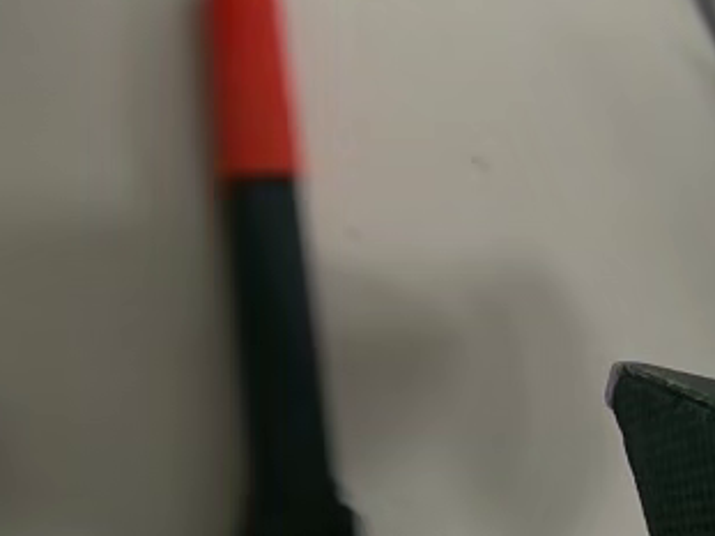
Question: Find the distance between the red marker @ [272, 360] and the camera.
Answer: 100 mm.

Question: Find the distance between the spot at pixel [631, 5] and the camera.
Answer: 151 mm.

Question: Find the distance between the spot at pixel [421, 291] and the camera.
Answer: 119 mm.

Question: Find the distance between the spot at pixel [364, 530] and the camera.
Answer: 106 mm.

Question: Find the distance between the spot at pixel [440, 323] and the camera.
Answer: 118 mm.

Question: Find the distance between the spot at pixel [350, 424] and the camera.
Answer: 110 mm.

